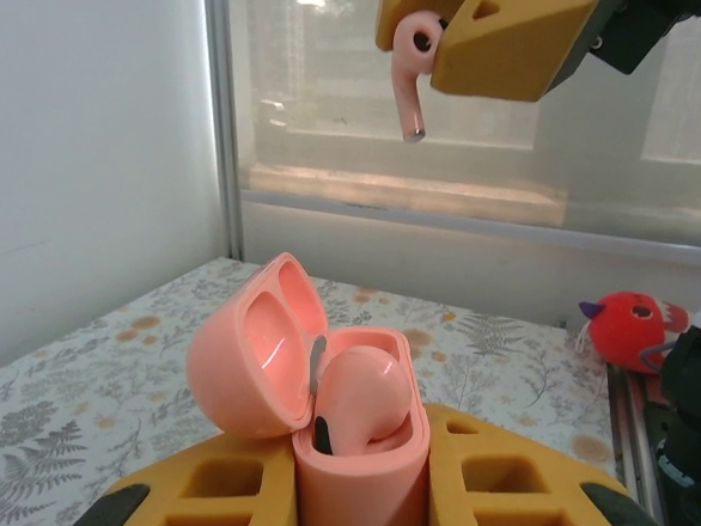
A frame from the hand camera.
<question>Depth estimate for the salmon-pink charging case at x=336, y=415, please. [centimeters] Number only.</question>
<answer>7.2</answer>
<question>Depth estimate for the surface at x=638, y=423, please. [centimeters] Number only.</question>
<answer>51.1</answer>
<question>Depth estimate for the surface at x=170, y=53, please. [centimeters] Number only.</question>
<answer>79.3</answer>
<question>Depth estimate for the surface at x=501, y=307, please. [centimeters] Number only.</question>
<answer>84.4</answer>
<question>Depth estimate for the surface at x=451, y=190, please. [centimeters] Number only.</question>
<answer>82.0</answer>
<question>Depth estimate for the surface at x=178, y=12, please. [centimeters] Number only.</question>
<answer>79.1</answer>
